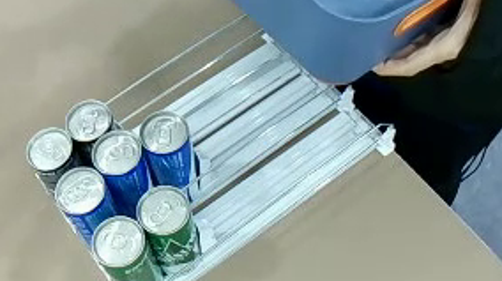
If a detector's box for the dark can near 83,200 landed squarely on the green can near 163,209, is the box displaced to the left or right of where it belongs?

Right

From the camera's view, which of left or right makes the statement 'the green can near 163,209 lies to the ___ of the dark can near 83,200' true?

Right

